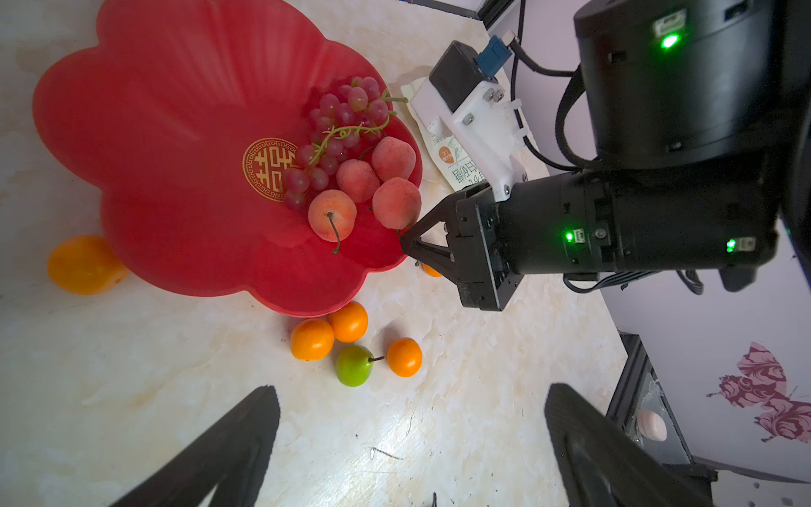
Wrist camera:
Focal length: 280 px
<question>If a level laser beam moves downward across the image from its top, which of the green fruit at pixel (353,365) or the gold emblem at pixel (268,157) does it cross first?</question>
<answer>The gold emblem.</answer>
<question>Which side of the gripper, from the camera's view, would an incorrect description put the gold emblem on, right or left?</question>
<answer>Right.</answer>
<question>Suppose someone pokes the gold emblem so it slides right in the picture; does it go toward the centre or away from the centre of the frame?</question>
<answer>Toward the centre.</answer>
